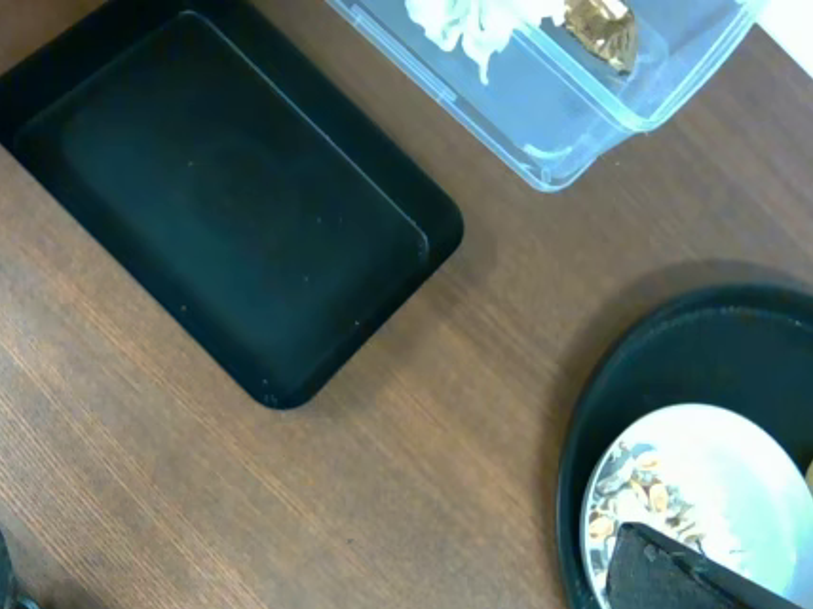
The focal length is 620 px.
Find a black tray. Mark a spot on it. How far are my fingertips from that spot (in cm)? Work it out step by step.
Where the fingertips would meet: pixel (310, 560), depth ≈ 9.5 cm
Black tray: pixel (221, 167), depth ≈ 42.1 cm
Ahead = object depth - fingertip depth = 42.1 - 9.5 = 32.6 cm
Right of the fingertips ≈ -6.4 cm
Down from the fingertips ≈ -15.3 cm
Straight-line distance = sqrt(ahead^2 + right^2 + down^2) = sqrt(32.6^2 + (-6.4)^2 + (-15.3)^2) = 36.6 cm
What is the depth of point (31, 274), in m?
0.384
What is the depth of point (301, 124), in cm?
43.8
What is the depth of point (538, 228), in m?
0.460
